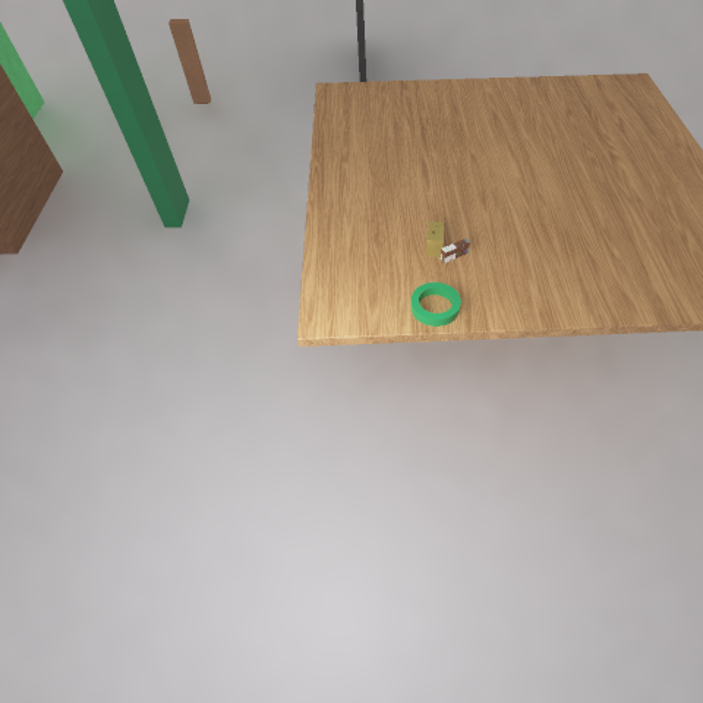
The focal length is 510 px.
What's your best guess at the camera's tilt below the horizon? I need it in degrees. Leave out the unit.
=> 53
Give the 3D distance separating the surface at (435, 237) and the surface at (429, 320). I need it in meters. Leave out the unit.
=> 0.232
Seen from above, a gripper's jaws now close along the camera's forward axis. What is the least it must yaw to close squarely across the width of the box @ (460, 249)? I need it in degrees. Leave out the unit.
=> 28
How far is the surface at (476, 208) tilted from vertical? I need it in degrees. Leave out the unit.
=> 90
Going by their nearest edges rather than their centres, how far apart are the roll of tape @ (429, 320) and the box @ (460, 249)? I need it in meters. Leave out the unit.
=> 0.088
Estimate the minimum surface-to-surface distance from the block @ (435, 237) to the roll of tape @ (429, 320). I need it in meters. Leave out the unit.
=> 0.109
